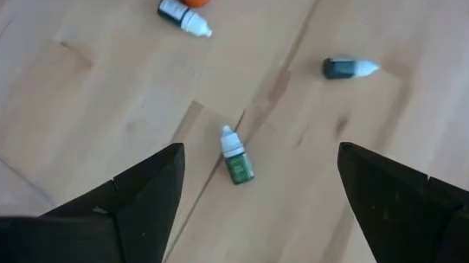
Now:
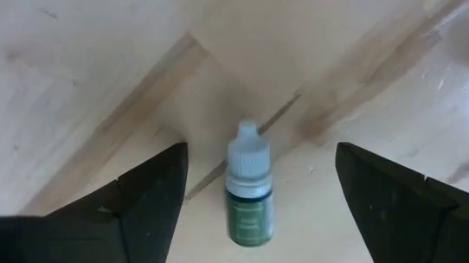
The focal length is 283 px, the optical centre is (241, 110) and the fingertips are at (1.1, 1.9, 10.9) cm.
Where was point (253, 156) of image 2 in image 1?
[230, 136]
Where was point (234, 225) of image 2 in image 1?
[232, 173]
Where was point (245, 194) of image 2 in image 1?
[231, 154]
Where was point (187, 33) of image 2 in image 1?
[193, 101]
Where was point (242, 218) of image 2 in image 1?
[234, 166]
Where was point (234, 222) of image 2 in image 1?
[232, 171]
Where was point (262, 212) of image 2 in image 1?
[243, 161]
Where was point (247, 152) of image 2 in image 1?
[227, 135]
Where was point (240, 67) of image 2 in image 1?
[217, 107]
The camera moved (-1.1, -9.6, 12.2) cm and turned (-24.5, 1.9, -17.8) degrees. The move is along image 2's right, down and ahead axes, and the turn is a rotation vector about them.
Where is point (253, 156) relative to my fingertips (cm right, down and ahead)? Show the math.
Same point in image 1: (230, 136)
Lens distortion: small
Corrected for the turn = (230, 136) rotated by (24.5, -1.9, 17.8) degrees = (232, 7)
Parallax in y = 7 - 156 = -149 px
Pixels from centre = 7 - 110 = -103 px
Depth = (focal length * move down - pixels from centre * move ahead) / parallax = (283 * (-9.6) - (-103) * 12.2) / (-149) = (-2716.8 - (-1256.6)) / (-149) = -1460.2 / (-149) = 9.8 cm
Right of the camera = (x - centre x) * depth / focal length = (253 - 241) * 9.8 / 283 = 0.4 cm
Down from the camera = (y - centre y) * depth / focal length = (156 - 110) * 9.8 / 283 = 1.6 cm
From the fingertips = (right, down, depth) - fingertips = (0.4, 1.6, 9.8) - (1.1, 1.9, 10.9) = (-0.7, -0.3, -1.1) cm
Between the fingers? yes
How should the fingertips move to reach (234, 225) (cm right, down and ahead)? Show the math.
Same point in image 1: (232, 173)
Lens distortion: small
Corrected for the turn = (232, 173) rotated by (24.5, -1.9, 17.8) degrees = (223, 45)
Parallax in y = 45 - 225 = -180 px
Pixels from centre = 45 - 110 = -65 px
Depth = (focal length * move down - pixels from centre * move ahead) / parallax = (283 * (-9.6) - (-65) * 12.2) / (-180) = (-2716.8 - (-793)) / (-180) = -1923.8 / (-180) = 10.7 cm
Right of the camera = (x - centre x) * depth / focal length = (234 - 241) * 10.7 / 283 = -0.3 cm
Down from the camera = (y - centre y) * depth / focal length = (225 - 110) * 10.7 / 283 = 4.3 cm
From the fingertips = (right, down, depth) - fingertips = (-0.3, 4.3, 10.7) - (1.1, 1.9, 10.9) = (-1.4, 2.4, -0.2) cm
Between the fingers? no
